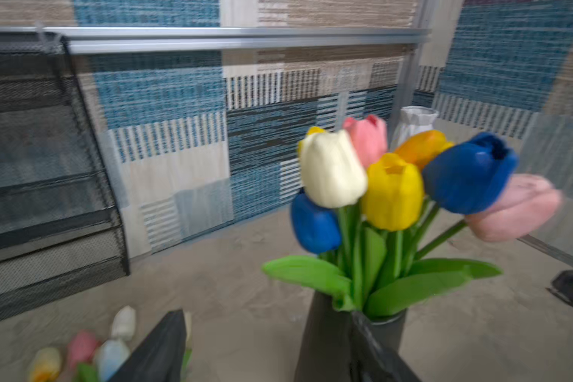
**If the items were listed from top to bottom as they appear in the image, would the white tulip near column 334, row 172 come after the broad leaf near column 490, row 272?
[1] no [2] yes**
[1] no

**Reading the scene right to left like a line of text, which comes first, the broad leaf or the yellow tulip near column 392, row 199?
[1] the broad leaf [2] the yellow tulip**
[1] the broad leaf

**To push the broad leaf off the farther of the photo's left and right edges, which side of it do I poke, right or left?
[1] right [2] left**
[1] right

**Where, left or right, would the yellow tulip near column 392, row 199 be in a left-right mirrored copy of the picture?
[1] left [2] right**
[1] left

